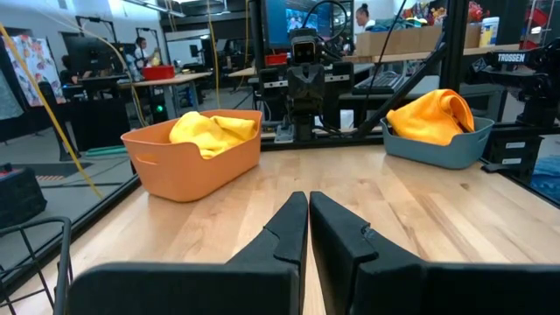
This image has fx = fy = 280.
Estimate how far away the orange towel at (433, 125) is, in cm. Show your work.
Physical size ≈ 11.7 cm
Edges: (421, 97), (443, 145)
Size in pixels = √((443 - 421)² + (145 - 97)²) = 53 px
Distance from the camera = focal length · physical size / size in pixels = 280 · 11.7 / 53 = 61.8 cm
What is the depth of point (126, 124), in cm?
426.5
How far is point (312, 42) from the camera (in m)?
0.56
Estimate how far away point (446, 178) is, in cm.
52.6
